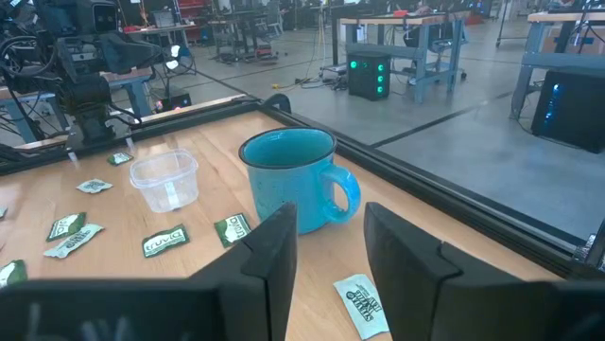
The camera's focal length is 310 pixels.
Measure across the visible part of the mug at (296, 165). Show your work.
Real span ≈ 13.6 cm
Endpoints: (285, 128), (317, 228)
Apparent span = √((317 - 285)² + (228 - 128)²) = 105 px
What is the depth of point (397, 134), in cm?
265.4
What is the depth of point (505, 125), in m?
2.61
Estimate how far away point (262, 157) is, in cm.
38.4
